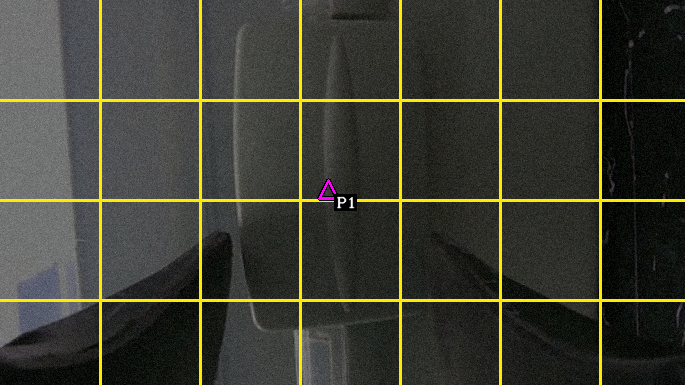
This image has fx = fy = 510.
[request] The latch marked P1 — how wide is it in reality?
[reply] 5.5cm.
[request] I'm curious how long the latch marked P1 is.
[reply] 8.6cm.
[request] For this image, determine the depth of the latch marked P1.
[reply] 14.3cm.
